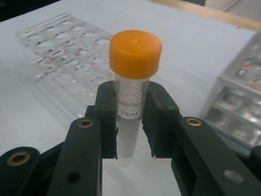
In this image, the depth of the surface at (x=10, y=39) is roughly 33.1 centimeters.
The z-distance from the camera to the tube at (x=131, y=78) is 7.4 centimeters.
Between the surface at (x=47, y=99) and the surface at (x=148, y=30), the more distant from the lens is the surface at (x=148, y=30).
